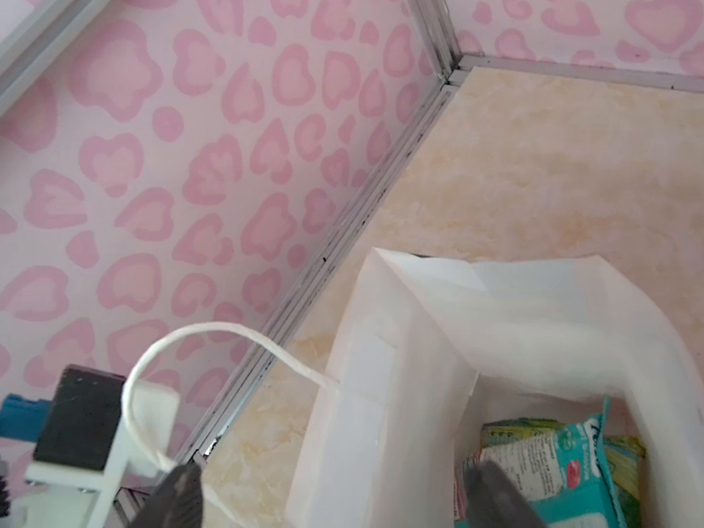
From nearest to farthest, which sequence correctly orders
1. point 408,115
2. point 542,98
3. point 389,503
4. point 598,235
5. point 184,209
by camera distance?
point 389,503 → point 598,235 → point 184,209 → point 542,98 → point 408,115

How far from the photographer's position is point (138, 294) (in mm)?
547

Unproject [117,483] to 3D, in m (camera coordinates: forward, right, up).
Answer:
(0.181, -0.087, -0.074)

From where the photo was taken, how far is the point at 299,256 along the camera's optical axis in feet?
2.301

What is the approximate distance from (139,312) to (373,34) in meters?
0.458

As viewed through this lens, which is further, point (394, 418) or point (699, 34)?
point (699, 34)

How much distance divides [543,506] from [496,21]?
22.86 inches

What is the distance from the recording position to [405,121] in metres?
0.760

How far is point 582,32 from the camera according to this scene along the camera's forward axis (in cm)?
58.8

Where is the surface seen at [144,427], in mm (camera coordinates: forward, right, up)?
(188, -80, -58)

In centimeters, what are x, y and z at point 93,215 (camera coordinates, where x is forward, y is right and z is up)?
(47.9, -26.6, 4.7)

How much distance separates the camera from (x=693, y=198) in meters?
0.475

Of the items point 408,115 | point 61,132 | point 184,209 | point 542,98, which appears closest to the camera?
point 61,132

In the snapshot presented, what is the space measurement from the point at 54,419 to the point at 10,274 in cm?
34.9

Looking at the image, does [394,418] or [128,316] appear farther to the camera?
[128,316]

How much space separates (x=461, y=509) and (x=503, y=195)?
32.1 centimetres

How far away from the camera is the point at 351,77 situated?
25.68 inches

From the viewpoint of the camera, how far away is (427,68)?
2.469ft

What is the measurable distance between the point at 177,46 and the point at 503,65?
1.498 feet

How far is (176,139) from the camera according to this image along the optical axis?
510mm

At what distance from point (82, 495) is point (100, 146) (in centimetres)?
36.7

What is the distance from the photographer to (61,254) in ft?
1.547

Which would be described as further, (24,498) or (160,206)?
(160,206)
